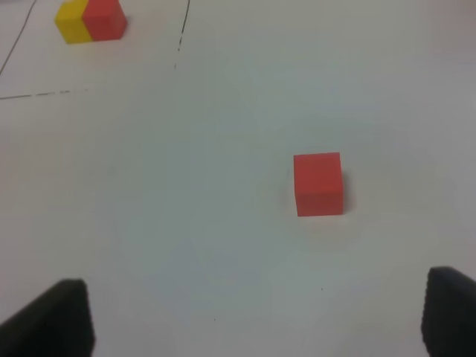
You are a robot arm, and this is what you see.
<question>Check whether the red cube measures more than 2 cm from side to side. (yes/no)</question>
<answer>yes</answer>
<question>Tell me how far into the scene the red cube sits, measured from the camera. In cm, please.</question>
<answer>33.9</answer>
